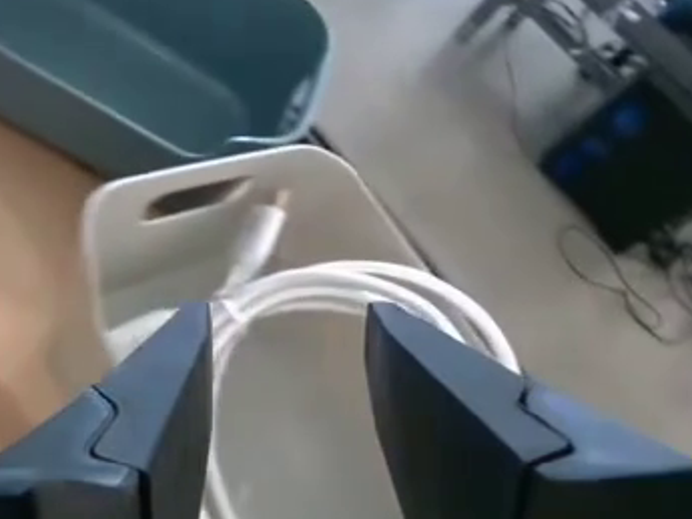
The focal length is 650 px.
The camera depth at point x=285, y=433 is 29.5 cm.
Point x=430, y=7 is farther from the camera than point x=49, y=53 by 279.1 cm.
Point x=478, y=415 appears at a camera distance of 7.6 cm.
Of point x=165, y=25 and point x=686, y=121, the shallower in depth is point x=165, y=25.
Point x=101, y=213 sits 21.2 cm from the camera.
Going straight from point x=285, y=433 to point x=478, y=415 covers 23.1 cm.
